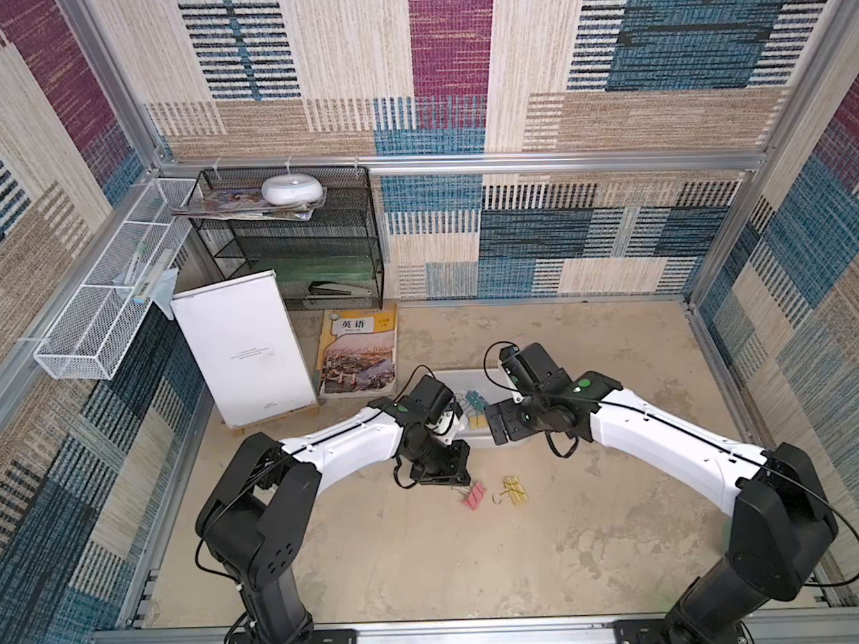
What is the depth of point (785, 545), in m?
0.445
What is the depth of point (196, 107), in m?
0.878
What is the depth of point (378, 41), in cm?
79.6
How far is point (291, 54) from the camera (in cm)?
80.8
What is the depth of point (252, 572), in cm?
46.4
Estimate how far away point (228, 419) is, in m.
0.935
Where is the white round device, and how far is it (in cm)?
(293, 190), 87.7 cm
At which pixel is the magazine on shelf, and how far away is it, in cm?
(250, 204), 91.7 cm
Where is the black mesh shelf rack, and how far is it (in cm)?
(329, 260), 111.5 cm
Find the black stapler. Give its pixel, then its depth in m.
(321, 286), 1.124 m
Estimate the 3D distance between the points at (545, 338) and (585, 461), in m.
0.318
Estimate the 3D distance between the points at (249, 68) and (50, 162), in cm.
33.9
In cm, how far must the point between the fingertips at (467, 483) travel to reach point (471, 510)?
5.0
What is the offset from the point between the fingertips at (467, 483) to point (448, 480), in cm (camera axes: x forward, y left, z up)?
-7.3, 3.6, 2.6
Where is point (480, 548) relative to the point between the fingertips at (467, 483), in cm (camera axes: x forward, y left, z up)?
-1.2, -2.1, -11.1
